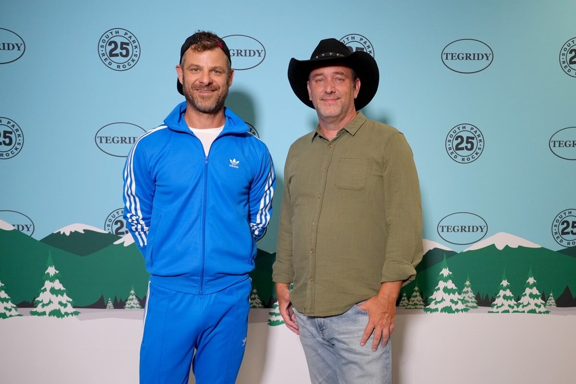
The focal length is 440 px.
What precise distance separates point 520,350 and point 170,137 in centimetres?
216

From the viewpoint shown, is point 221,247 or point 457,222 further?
point 457,222

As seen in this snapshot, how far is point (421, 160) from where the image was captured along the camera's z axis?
2375 millimetres

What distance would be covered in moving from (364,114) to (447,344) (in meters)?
1.32

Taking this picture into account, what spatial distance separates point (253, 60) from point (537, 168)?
1645 mm

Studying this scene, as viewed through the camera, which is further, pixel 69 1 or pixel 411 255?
pixel 69 1

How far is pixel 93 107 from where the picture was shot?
2283 millimetres

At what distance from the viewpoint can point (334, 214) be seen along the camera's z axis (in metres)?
1.56

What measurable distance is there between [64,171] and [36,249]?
43 centimetres

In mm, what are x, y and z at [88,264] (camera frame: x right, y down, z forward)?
(-1037, 375, 2297)

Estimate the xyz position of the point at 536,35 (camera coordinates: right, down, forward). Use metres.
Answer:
(1.34, -0.84, 2.39)

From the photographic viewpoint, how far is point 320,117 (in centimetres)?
169

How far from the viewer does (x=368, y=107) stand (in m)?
2.35

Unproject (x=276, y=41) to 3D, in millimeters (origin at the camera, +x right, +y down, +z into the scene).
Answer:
(-61, -787, 2311)

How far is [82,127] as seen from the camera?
2281mm

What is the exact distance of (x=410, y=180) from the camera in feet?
4.93

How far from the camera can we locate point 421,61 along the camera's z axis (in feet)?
7.75

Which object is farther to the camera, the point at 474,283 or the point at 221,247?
the point at 474,283

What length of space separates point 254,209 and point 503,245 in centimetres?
145

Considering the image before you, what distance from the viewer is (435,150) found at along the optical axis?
7.79ft

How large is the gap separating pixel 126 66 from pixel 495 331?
242cm
